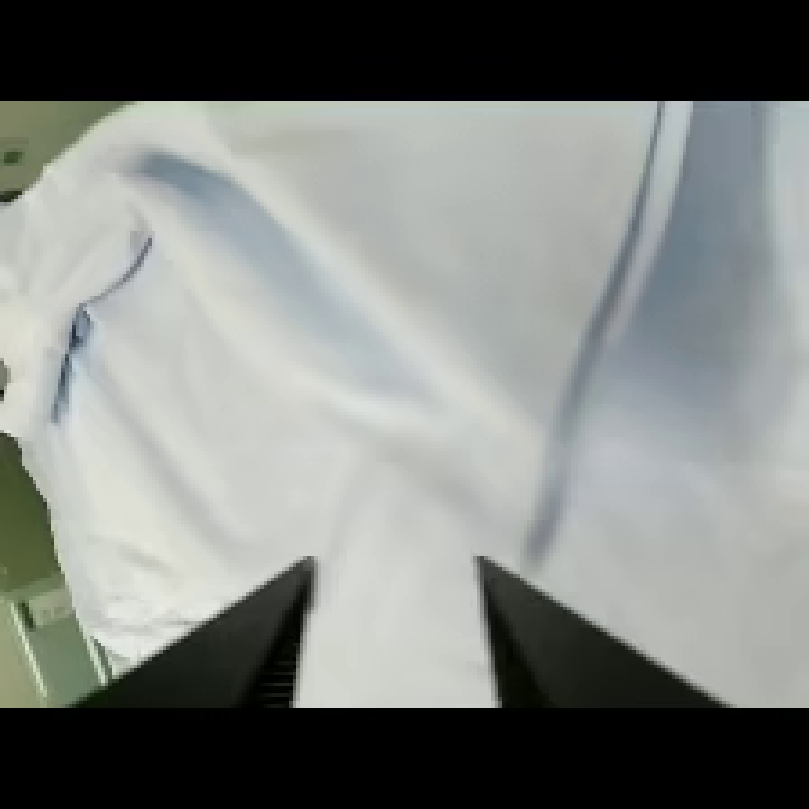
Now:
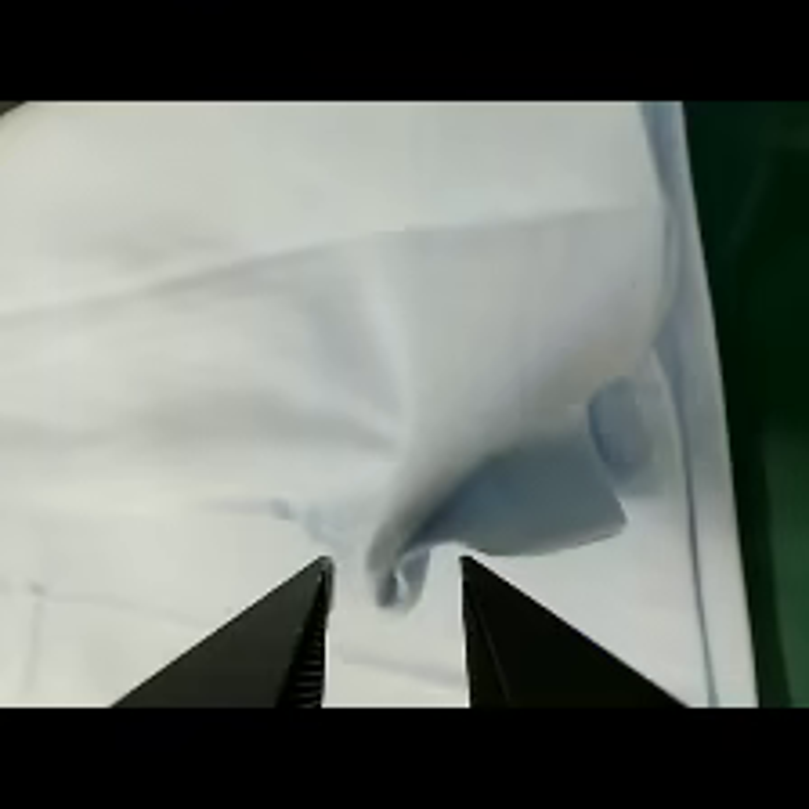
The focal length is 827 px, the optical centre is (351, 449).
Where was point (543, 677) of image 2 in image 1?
on the gripper
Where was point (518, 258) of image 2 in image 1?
out of view
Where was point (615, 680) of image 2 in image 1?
on the gripper
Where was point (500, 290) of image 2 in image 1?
out of view
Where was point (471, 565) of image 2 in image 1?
on the gripper
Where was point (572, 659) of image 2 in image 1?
on the gripper
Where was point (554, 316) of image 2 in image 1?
out of view
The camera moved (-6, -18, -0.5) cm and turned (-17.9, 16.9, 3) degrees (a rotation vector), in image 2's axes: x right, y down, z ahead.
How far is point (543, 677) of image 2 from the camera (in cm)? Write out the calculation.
Same point in image 1: it moves with the camera, so can't triangulate
Depth ≈ 11.2 cm
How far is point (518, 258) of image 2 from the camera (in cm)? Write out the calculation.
Same point in image 1: out of view, so can't triangulate
Depth ≈ 18.5 cm
